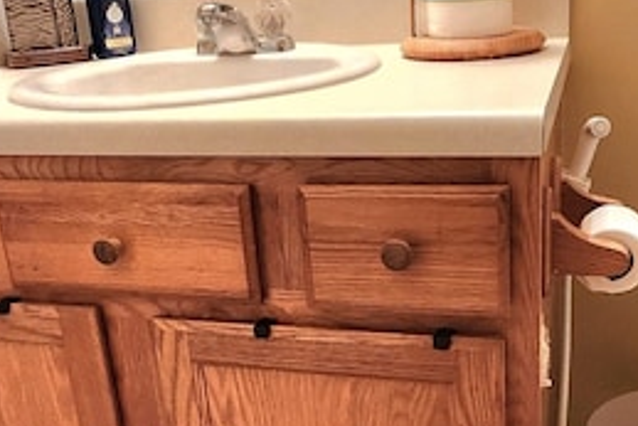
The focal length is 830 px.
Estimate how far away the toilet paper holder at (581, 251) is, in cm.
89.1
